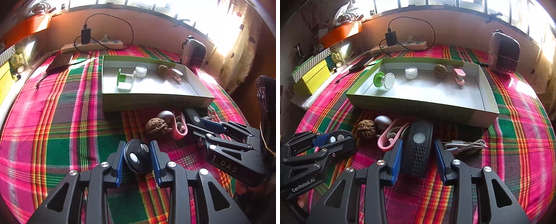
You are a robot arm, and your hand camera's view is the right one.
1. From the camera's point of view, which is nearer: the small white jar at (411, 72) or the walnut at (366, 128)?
The walnut.
